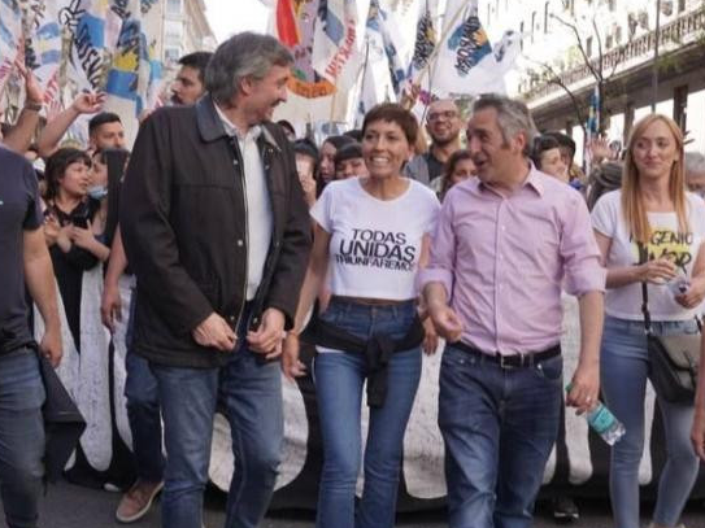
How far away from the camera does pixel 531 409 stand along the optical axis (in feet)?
13.7

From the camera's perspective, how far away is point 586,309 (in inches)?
166

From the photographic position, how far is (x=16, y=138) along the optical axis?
5.37 metres

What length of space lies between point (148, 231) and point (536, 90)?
177 ft

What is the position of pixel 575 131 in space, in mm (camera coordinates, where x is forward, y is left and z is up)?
(58589, -11098, 6581)

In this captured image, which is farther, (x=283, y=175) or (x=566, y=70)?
(x=566, y=70)

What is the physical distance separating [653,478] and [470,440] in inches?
85.2

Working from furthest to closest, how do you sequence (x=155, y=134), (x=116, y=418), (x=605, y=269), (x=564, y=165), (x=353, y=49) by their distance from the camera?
(x=353, y=49), (x=564, y=165), (x=116, y=418), (x=605, y=269), (x=155, y=134)

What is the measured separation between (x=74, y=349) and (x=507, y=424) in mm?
3231

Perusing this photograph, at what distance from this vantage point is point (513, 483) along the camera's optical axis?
4294mm

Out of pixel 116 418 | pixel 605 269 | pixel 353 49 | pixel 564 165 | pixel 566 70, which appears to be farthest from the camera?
pixel 566 70

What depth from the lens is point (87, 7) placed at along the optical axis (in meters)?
9.07

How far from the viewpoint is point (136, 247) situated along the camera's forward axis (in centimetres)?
400

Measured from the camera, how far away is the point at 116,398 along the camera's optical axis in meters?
6.44

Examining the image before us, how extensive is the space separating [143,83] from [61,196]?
35.1 ft

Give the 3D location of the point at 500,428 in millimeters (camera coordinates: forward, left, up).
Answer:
(4254, -537, -600)

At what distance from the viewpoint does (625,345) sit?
16.6ft

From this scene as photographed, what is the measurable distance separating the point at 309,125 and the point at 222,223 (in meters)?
8.95

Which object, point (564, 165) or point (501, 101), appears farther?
point (564, 165)

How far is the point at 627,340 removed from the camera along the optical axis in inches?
199

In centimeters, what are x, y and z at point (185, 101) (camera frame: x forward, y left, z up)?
(679, 97, 94)

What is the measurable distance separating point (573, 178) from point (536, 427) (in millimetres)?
9041

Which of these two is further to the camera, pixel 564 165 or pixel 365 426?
pixel 564 165
